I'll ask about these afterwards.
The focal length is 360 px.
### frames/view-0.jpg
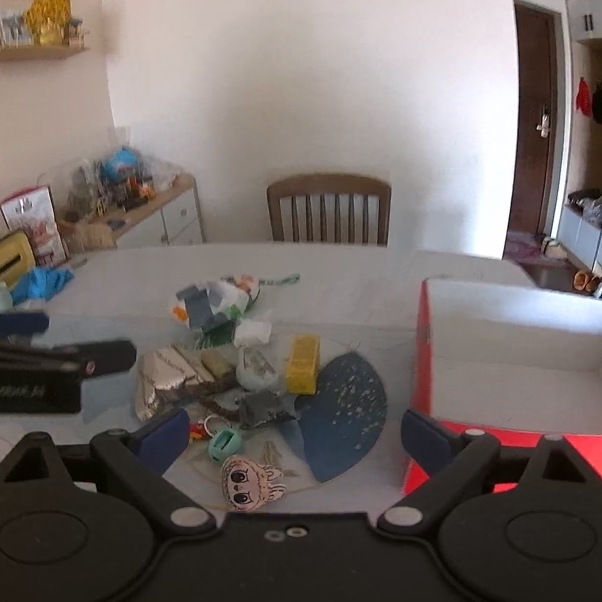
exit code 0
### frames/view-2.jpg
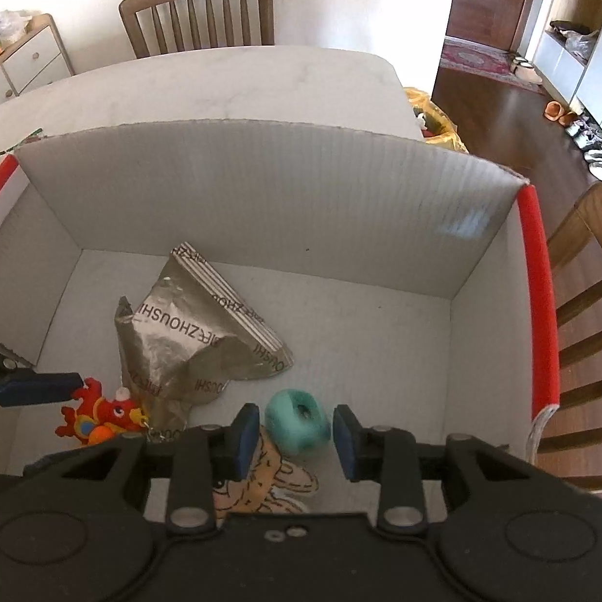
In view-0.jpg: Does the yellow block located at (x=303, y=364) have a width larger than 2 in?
No
